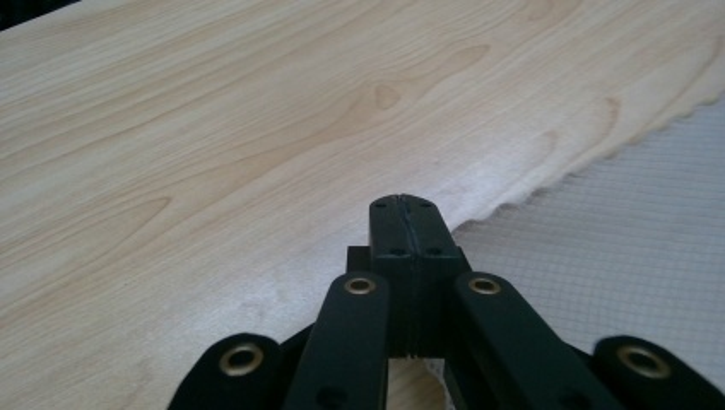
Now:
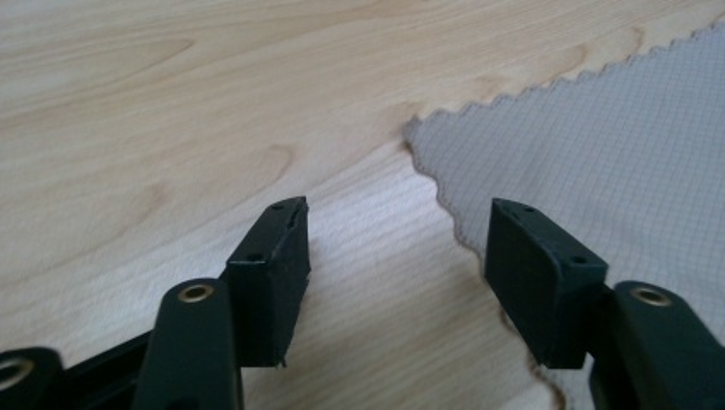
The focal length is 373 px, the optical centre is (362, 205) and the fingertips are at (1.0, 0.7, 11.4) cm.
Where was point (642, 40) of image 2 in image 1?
[617, 112]
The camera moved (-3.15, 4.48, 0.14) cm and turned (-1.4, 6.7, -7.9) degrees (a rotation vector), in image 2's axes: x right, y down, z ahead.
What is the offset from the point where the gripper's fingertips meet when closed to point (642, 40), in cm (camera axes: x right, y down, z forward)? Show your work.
Same point in image 1: (617, 112)
Lens distortion: small
Corrected for the turn = (617, 112) rotated by (1.4, -6.7, 7.9) degrees = (569, 140)
Disparity in y = 140 - 40 = 100 px
Pixels from centre = 140 - 205 = -65 px
Depth = (focal length * move down - pixels from centre * move ahead) / disparity = (373 * 4.48 - (-65) * 0.14) / 100 = (1671.04 - (-9.1)) / 100 = 1680.14 / 100 = 16.8 cm
Right of the camera: about 12.7 cm
Down from the camera: about -7.6 cm
Offset = (right, down, depth) - fingertips = (12.7, -7.6, 16.8) - (1.0, 0.7, 11.4) = (11.7, -8.3, 5.4) cm
Between the fingers? no
